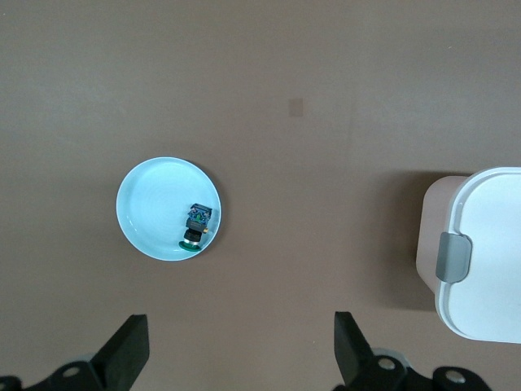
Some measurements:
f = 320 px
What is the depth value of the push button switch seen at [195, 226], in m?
0.535 m.

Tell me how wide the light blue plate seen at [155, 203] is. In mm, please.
185 mm.

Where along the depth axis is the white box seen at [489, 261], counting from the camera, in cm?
40.4 cm.

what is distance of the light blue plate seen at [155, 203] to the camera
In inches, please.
22.0 in.

